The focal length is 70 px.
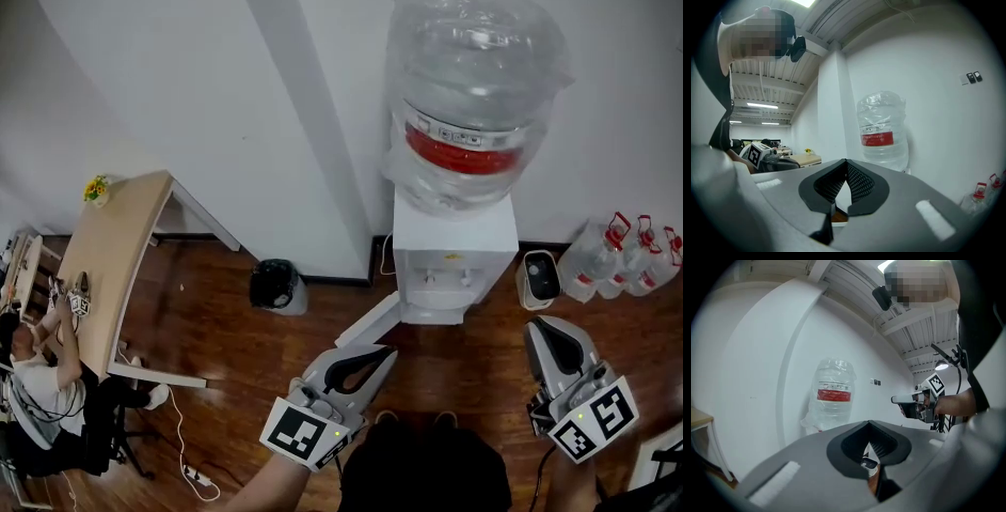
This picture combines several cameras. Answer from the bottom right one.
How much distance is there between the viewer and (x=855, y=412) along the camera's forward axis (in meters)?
1.00

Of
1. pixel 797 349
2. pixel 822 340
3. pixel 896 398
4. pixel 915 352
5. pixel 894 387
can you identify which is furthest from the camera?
pixel 915 352

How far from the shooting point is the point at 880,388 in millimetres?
1421

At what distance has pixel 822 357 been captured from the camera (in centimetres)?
79.8

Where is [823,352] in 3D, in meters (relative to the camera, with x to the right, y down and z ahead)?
(-0.304, -0.377, 0.811)

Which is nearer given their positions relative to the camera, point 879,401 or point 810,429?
point 810,429

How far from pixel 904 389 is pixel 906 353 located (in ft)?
5.28

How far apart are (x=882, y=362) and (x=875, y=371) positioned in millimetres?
424

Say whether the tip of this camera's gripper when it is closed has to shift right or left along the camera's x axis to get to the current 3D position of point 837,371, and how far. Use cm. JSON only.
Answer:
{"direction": "left", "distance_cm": 7.5}

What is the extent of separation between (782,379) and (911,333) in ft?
10.40

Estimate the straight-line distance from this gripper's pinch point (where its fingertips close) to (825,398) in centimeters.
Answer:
29.8

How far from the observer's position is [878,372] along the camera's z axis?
1433 mm

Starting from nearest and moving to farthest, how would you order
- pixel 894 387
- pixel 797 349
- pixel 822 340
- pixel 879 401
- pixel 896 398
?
1. pixel 896 398
2. pixel 797 349
3. pixel 822 340
4. pixel 879 401
5. pixel 894 387

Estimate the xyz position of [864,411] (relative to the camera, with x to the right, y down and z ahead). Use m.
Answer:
(0.236, 0.417, 1.103)

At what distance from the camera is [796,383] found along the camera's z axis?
61.3cm

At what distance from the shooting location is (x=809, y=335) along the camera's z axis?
0.71 meters

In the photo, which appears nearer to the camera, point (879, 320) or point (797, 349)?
point (797, 349)

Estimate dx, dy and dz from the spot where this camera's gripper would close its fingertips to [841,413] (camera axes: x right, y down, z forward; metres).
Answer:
(-0.055, 0.109, 0.285)

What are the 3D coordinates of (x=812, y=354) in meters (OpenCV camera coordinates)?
(-0.404, -0.327, 0.729)

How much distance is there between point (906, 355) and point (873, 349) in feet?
7.81

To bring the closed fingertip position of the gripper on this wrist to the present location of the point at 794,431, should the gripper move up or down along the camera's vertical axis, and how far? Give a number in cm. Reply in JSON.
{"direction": "down", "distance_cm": 39.3}

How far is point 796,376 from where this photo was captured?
2.036 feet

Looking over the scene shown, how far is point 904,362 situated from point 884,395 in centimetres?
277.8

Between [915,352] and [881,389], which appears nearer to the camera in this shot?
[881,389]

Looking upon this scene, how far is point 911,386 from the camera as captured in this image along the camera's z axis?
3.62 meters

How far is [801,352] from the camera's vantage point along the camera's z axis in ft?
2.15

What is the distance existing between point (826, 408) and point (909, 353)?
3727 mm
